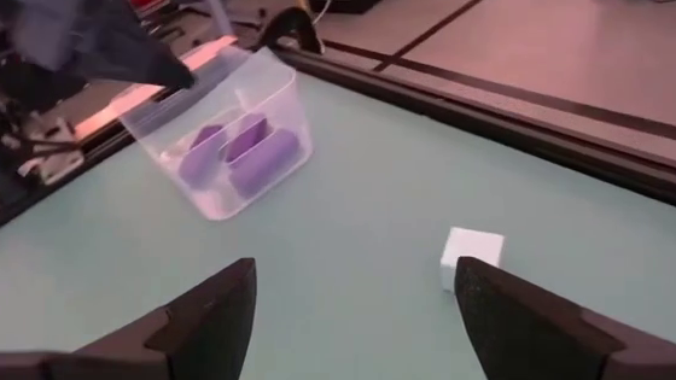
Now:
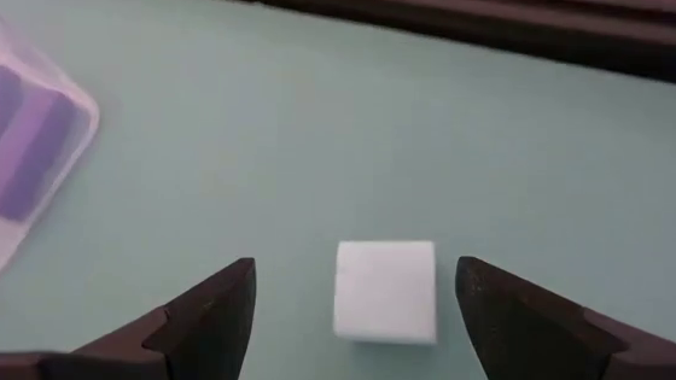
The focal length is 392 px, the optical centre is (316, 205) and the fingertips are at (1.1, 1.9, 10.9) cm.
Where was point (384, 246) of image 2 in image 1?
[477, 233]
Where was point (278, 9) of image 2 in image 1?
[437, 121]
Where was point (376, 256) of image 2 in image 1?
[471, 237]
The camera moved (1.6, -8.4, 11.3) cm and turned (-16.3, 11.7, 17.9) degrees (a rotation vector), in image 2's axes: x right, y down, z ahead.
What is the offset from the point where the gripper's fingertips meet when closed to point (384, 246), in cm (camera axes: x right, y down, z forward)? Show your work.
In image 1: (477, 233)
Lens distortion: small
Corrected for the turn = (477, 233) rotated by (16.3, -11.7, -17.9) degrees = (378, 85)
Parallax in y = 85 - 246 = -161 px
Pixels from centre = 85 - 205 = -120 px
Depth = (focal length * move down - pixels from centre * move ahead) / parallax = (392 * (-8.4) - (-120) * 11.3) / (-161) = (-3292.8 - (-1356)) / (-161) = -1936.8 / (-161) = 12.0 cm
Right of the camera = (x - centre x) * depth / focal length = (384 - 316) * 12.0 / 392 = 2.1 cm
Down from the camera = (y - centre y) * depth / focal length = (246 - 205) * 12.0 / 392 = 1.3 cm
Offset = (right, down, depth) - fingertips = (2.1, 1.3, 12.0) - (1.1, 1.9, 10.9) = (1.0, -0.6, 1.1) cm
Between the fingers? maybe
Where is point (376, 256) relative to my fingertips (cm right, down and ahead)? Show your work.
In image 1: (471, 237)
Lens distortion: small
Corrected for the turn = (471, 237) rotated by (16.3, -11.7, -17.9) degrees = (373, 91)
Parallax in y = 91 - 256 = -165 px
Pixels from centre = 91 - 205 = -114 px
Depth = (focal length * move down - pixels from centre * move ahead) / parallax = (392 * (-8.4) - (-114) * 11.3) / (-165) = (-3292.8 - (-1288.2)) / (-165) = -2004.6 / (-165) = 12.1 cm
Right of the camera = (x - centre x) * depth / focal length = (376 - 316) * 12.1 / 392 = 1.9 cm
Down from the camera = (y - centre y) * depth / focal length = (256 - 205) * 12.1 / 392 = 1.6 cm
Offset = (right, down, depth) - fingertips = (1.9, 1.6, 12.1) - (1.1, 1.9, 10.9) = (0.8, -0.3, 1.2) cm
Between the fingers? maybe
